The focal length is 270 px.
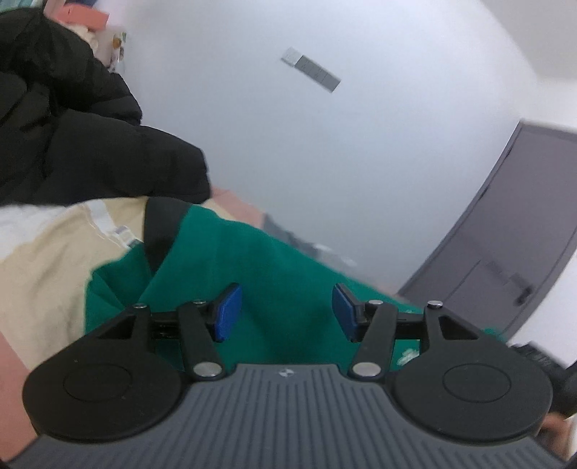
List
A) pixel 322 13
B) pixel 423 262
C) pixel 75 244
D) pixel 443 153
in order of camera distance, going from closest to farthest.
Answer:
pixel 75 244
pixel 322 13
pixel 443 153
pixel 423 262

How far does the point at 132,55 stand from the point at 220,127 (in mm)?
769

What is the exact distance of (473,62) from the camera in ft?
4.146

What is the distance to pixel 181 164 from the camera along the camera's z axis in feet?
1.529

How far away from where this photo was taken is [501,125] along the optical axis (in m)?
1.458

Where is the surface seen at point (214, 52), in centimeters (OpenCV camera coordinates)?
(-41.5, -95.6, 123.4)

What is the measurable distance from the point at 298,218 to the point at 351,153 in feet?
1.672

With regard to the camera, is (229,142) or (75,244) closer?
(75,244)

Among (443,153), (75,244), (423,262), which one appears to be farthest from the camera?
(423,262)

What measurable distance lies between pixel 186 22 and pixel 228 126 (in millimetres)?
716

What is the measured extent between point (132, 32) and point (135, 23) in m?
0.061

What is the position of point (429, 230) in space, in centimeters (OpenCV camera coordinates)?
(99.6, 3.2, 175.7)

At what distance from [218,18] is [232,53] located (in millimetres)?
252

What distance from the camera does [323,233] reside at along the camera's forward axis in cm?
171.1

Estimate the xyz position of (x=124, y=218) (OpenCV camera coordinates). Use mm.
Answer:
(-240, -11, 340)

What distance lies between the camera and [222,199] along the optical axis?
641 mm

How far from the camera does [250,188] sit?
1.571 m

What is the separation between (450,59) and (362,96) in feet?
2.345

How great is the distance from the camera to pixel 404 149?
1.523 m

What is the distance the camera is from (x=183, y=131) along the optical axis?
1410mm

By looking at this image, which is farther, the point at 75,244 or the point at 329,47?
the point at 329,47

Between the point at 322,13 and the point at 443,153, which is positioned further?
the point at 443,153

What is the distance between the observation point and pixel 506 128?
1466 millimetres
